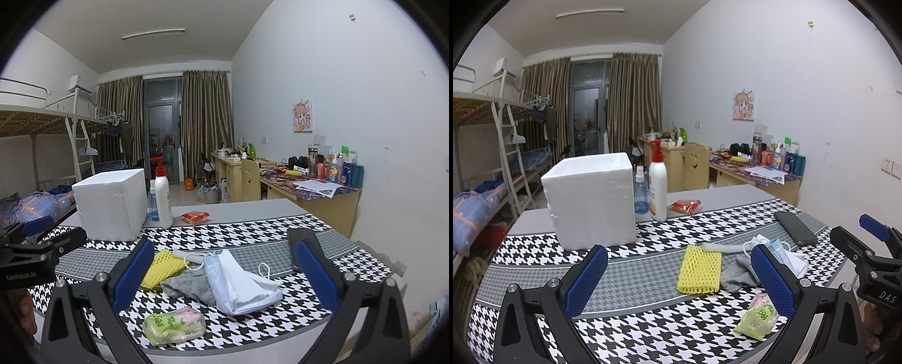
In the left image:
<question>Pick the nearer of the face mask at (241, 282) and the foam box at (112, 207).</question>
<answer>the face mask</answer>
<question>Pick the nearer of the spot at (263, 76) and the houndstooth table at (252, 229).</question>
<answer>the houndstooth table at (252, 229)</answer>
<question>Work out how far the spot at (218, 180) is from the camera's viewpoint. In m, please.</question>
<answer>approx. 2.929 meters</answer>
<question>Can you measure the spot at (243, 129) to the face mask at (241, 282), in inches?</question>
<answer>approx. 128.2 inches</answer>
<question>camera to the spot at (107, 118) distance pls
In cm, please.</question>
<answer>approx. 237.7 centimeters</answer>
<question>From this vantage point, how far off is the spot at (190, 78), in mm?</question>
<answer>approx. 3335 millimeters</answer>
